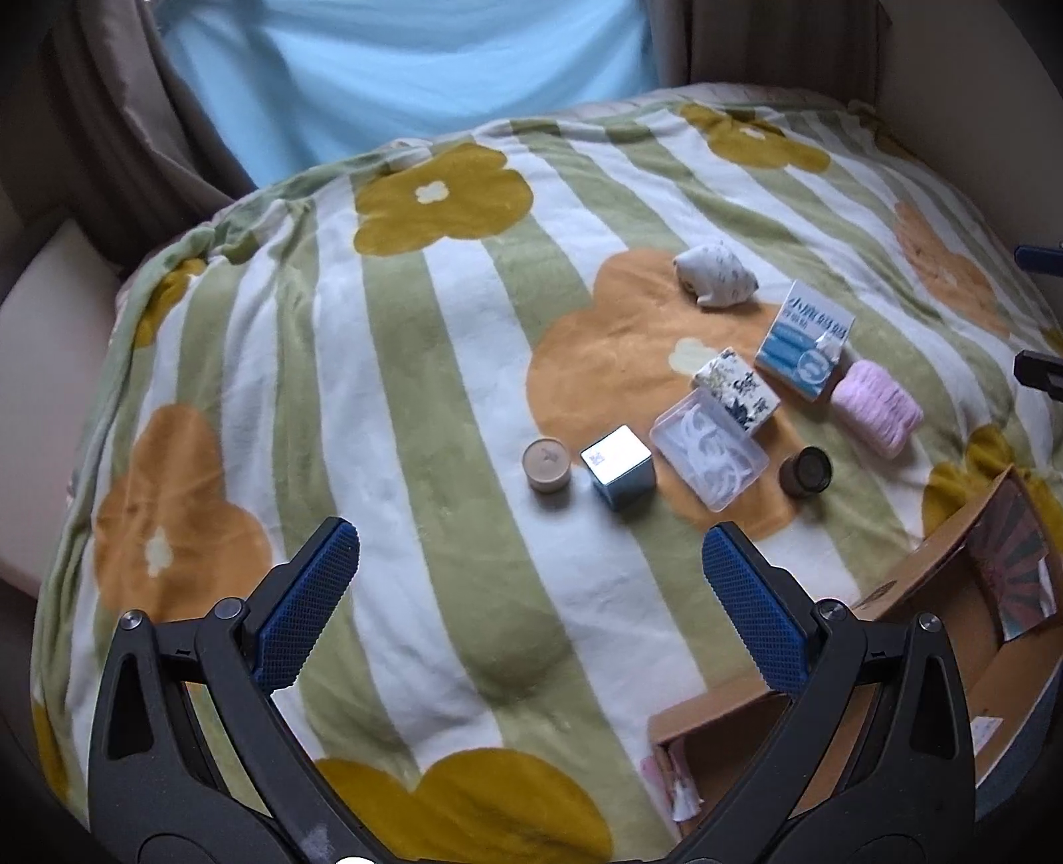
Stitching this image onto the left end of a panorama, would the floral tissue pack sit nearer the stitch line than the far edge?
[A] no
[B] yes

[B] yes

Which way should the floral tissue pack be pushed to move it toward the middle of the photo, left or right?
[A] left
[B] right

[A] left

